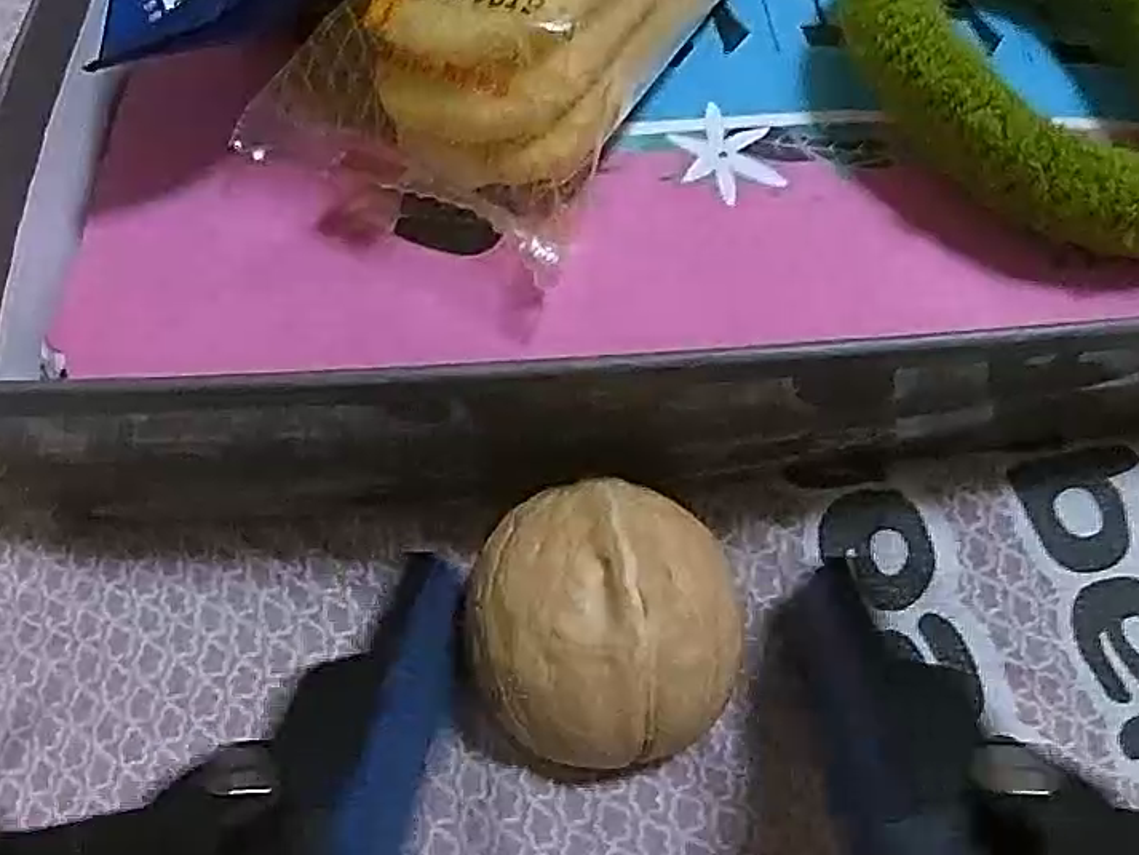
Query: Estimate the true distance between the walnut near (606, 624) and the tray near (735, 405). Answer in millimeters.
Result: Roughly 29 mm in a straight line.
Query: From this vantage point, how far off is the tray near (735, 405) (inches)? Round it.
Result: Its depth is about 4 in.
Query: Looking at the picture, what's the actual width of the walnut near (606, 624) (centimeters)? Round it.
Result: It measures about 3 cm.
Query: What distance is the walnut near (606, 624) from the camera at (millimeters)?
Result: 102 mm.
